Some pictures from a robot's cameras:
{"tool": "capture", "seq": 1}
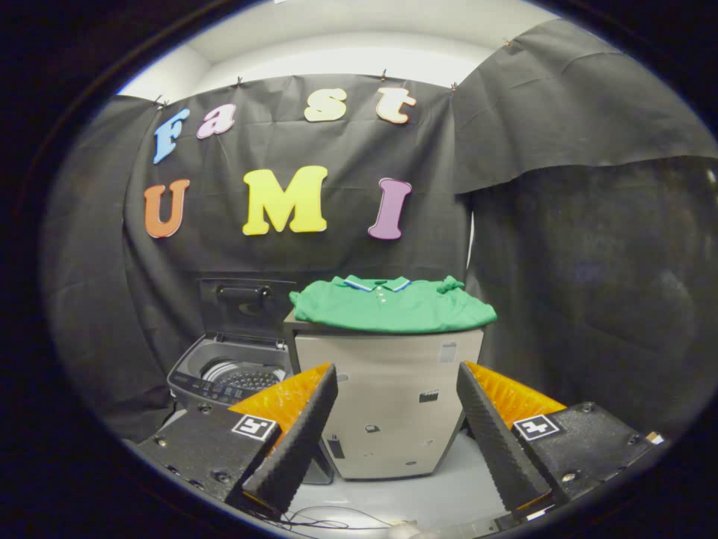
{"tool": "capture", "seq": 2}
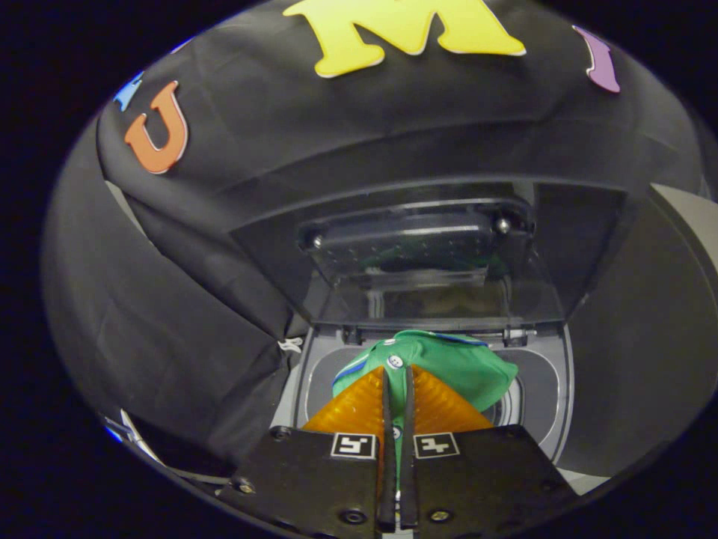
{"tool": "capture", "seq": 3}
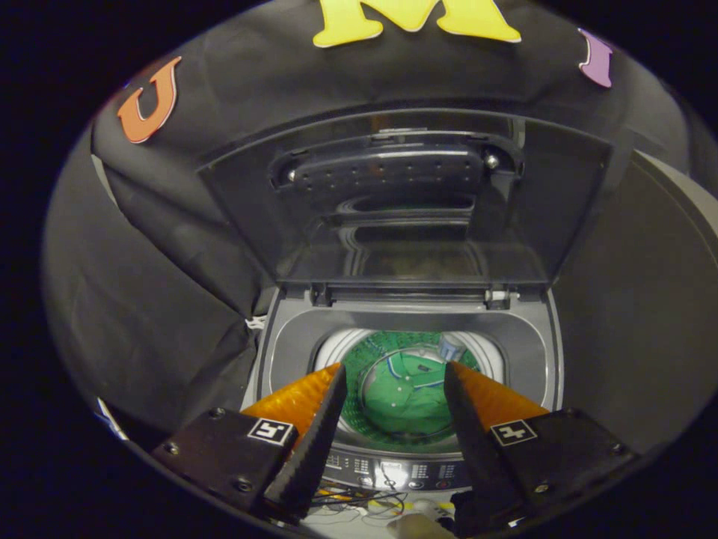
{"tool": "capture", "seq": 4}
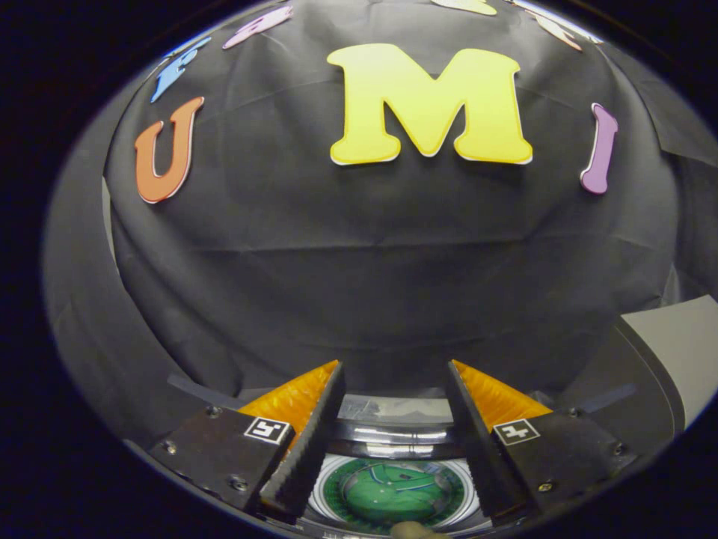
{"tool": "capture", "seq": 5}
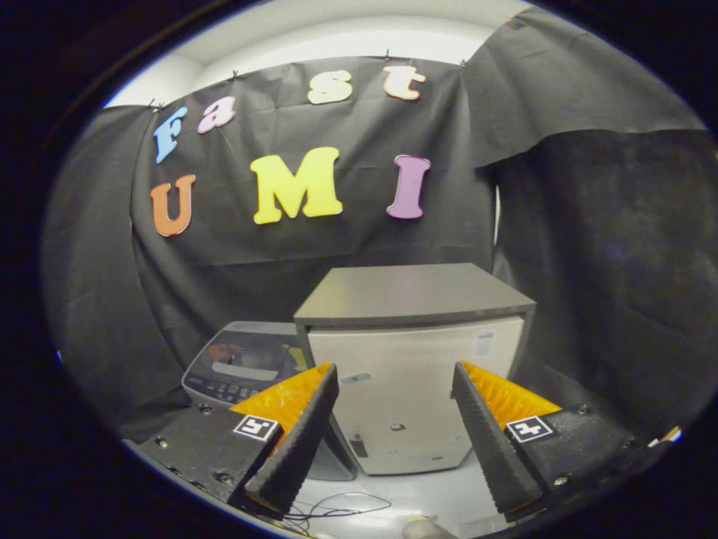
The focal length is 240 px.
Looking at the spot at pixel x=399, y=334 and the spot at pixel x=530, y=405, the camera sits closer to the spot at pixel x=530, y=405.
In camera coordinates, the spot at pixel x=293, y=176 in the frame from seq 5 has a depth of 84.9 centimeters.
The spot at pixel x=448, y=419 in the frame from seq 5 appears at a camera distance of 38.0 centimeters.
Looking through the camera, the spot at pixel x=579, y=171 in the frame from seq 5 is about 34.4 centimeters away.
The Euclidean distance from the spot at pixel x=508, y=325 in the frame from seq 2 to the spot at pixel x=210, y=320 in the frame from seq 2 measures 96.7 centimeters.
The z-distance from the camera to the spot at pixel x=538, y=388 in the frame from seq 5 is 57.0 centimeters.
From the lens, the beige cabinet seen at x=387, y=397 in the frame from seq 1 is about 41.4 centimeters away.
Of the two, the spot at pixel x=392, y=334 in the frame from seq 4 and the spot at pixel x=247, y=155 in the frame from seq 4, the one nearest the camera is the spot at pixel x=247, y=155 in the frame from seq 4.
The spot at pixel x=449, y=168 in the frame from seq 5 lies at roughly 84.9 centimeters from the camera.
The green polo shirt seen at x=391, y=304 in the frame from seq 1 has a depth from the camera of 46.3 centimeters.
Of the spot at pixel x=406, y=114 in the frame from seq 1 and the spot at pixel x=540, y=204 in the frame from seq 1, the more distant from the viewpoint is the spot at pixel x=406, y=114 in the frame from seq 1.
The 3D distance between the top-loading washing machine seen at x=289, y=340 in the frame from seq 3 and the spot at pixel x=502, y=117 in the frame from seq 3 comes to 30.7 centimeters.
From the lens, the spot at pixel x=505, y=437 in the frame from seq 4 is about 5.1 centimeters away.
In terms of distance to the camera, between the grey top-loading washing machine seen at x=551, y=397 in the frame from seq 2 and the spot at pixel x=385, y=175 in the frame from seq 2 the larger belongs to the spot at pixel x=385, y=175 in the frame from seq 2.
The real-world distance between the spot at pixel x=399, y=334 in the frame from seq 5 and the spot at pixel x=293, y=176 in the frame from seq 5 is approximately 80.2 centimeters.
